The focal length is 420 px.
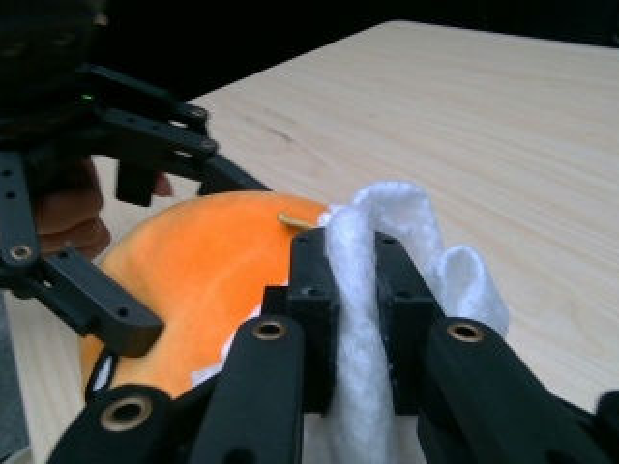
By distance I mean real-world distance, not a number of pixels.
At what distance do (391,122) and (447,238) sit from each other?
16.8 cm

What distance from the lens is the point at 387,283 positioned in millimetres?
80

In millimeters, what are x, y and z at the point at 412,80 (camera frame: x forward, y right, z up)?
(464, 113, 167)

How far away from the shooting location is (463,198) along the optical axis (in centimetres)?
29.3

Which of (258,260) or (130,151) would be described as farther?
(130,151)

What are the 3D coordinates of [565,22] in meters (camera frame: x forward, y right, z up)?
(1.383, 0.835, 0.684)

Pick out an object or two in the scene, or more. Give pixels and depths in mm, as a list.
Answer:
- fruit (200, 261): 120 mm
- wipe (393, 223): 119 mm

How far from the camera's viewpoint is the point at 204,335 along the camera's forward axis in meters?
0.101

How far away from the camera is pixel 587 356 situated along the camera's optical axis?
193 mm

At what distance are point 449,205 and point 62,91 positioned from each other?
23.5cm

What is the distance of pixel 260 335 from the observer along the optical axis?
68 millimetres

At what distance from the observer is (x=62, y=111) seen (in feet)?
0.550

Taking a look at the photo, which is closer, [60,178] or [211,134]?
[60,178]

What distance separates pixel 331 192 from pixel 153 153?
0.164 meters

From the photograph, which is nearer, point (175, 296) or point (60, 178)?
point (175, 296)

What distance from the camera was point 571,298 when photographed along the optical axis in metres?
0.218

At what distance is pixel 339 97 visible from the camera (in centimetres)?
45.8

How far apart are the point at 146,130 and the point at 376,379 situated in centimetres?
15.0
